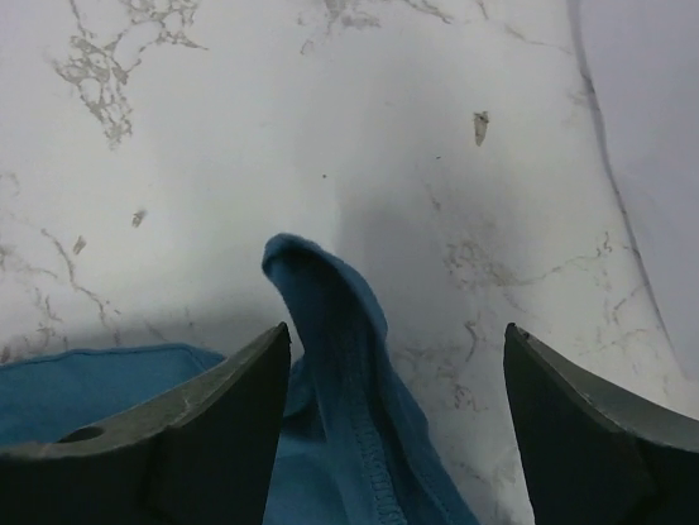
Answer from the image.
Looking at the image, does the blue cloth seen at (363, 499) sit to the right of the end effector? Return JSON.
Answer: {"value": false}
